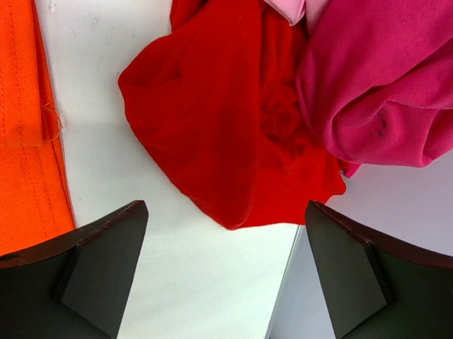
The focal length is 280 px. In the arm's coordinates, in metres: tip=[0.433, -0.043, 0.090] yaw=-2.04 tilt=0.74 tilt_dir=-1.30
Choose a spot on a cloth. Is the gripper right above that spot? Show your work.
Cloth: pixel (208, 91)
Where the gripper would land: (173, 169)
Offset right in the image ≈ 0.014 m
Offset up in the image ≈ 0.056 m
Image right, in the arm's axes = (cos(yaw), sin(yaw)) = (cos(-2.04), sin(-2.04)) = (-0.452, -0.892)
Image up, in the arm's axes = (-sin(yaw), cos(yaw)) = (0.892, -0.452)
Move = offset right * image right + offset up * image up = 0.014 * (-0.452, -0.892) + 0.056 * (0.892, -0.452) = (0.044, -0.038) m
New position = tip + move = (0.433, -0.043) + (0.044, -0.038) = (0.477, -0.081) m
Distance to move = sqrt(0.044^2 + (-0.038)^2) = 0.058 m
Lined up (within 0.02 m)? 0.058 >= 0.02, so no
